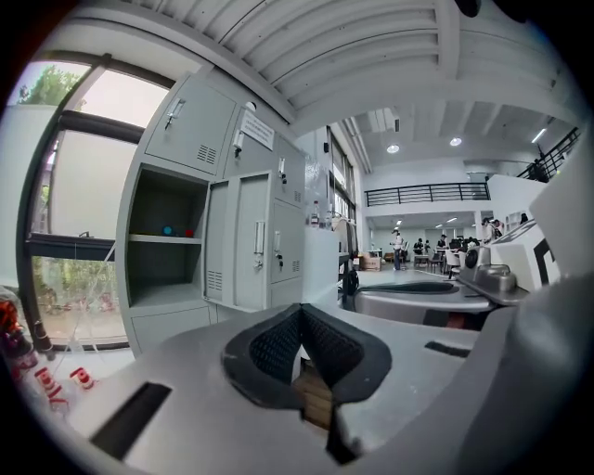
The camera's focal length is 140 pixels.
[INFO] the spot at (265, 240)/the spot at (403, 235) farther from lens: The spot at (403, 235)
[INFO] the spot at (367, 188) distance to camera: 6.0 m
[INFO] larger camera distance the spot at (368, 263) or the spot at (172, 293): The spot at (368, 263)
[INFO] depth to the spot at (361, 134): 4.3 m
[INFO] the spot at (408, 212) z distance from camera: 4.9 m
